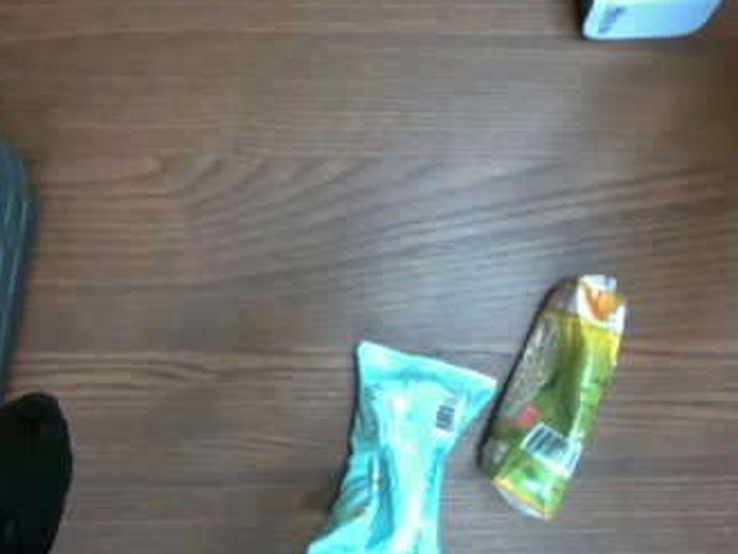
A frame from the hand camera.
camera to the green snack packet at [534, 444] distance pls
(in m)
0.406 metres
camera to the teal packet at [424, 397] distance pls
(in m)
0.432 metres
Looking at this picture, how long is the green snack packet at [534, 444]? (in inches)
5.3 inches
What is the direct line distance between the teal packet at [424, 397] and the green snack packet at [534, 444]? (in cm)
7.0 centimetres
